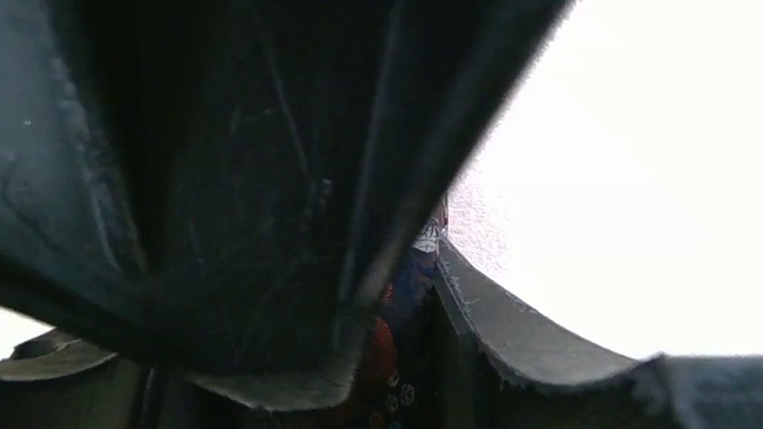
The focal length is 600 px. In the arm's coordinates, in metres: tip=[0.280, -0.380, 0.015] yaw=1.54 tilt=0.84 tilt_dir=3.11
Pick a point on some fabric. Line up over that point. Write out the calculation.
Fabric: pixel (384, 425)
Going straight down, the gripper lands at: (333, 222)
Gap right in the image ≈ 0.011 m
Gap up in the image ≈ -0.024 m
Image right, in the arm's axes = (cos(yaw), sin(yaw)) = (cos(1.54), sin(1.54)) = (0.031, 1.000)
Image up, in the arm's axes = (-sin(yaw), cos(yaw)) = (-1.000, 0.031)
Move = gap right × image right + gap up × image up = 0.011 × (0.031, 1.000) + (-0.024) × (-1.000, 0.031) = (0.024, 0.010) m
New position = tip + move = (0.280, -0.380) + (0.024, 0.010) = (0.304, -0.370) m
Distance to move = √(0.024² + 0.010²) = 0.026 m
Lined up already (within 0.02 m)? 0.026 ≥ 0.02, so no
